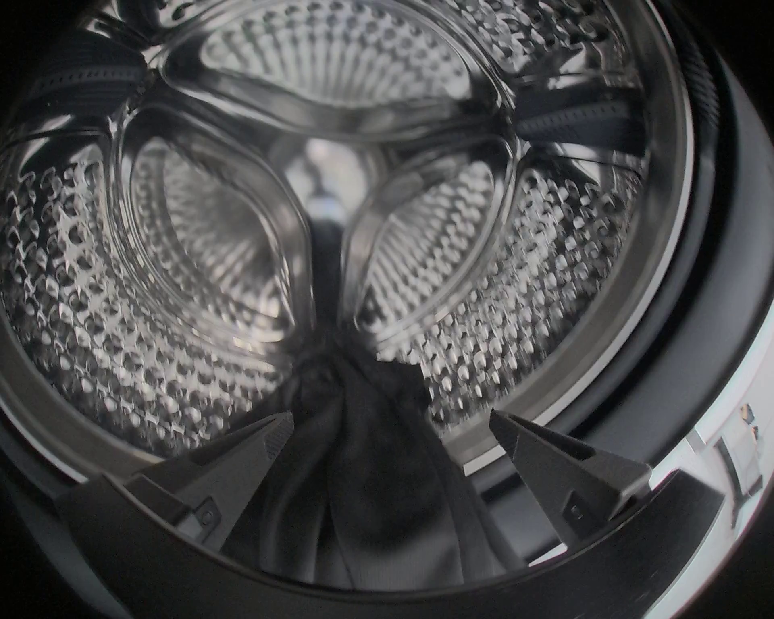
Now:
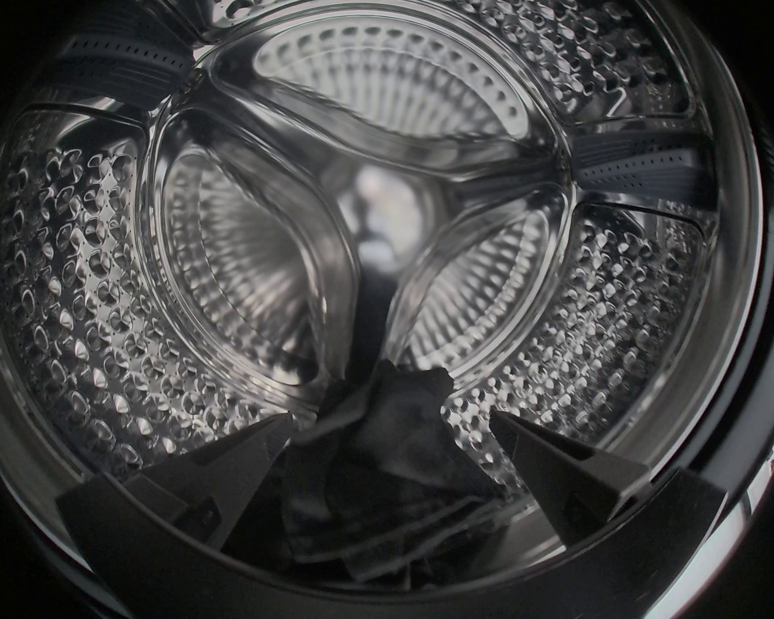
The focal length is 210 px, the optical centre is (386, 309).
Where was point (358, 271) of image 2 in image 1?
[310, 233]
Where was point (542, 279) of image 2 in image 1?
[491, 225]
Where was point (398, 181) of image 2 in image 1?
[342, 146]
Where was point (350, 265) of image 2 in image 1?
[303, 229]
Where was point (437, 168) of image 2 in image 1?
[376, 132]
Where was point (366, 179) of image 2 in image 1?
[314, 146]
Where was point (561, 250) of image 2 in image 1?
[508, 198]
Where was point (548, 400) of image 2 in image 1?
[497, 334]
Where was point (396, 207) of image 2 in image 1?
[340, 170]
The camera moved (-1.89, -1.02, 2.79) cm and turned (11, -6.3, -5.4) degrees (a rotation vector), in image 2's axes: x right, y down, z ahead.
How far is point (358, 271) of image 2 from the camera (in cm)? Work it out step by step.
Same point in image 1: (310, 233)
Lens distortion: small
Corrected for the turn = (310, 233) rotated by (-11, 6.3, 5.4) degrees = (343, 273)
Disparity in x = 343 − 358 = -15 px
Pixels from centre = 343 − 386 = -43 px
Depth = (focal length × move right − pixels from centre × move ahead) / disparity = (210 × (-1.89) − (-43) × 2.79) / (-15) = (-396.9 − (-119.97)) / (-15) = -276.93 / (-15) = 18.5 cm
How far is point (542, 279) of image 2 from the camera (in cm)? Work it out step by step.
Same point in image 1: (491, 225)
Lens distortion: too large to triangulate
Depth ≈ 22.4 cm
